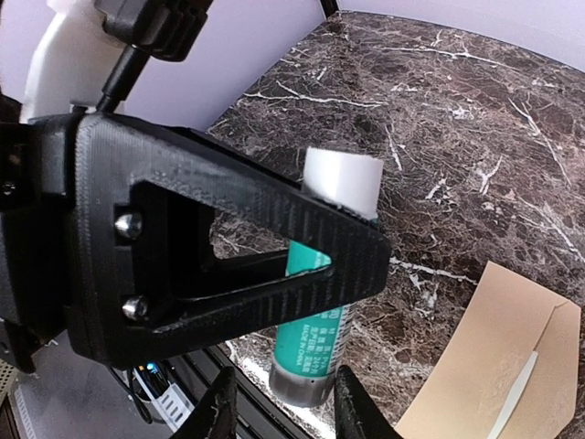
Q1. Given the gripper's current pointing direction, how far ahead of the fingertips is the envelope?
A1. It's 7.4 centimeters.

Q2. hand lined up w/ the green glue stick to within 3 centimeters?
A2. Nope.

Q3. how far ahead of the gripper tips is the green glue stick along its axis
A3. That'd be 1.1 centimeters.

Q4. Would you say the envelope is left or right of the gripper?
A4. Should be right.

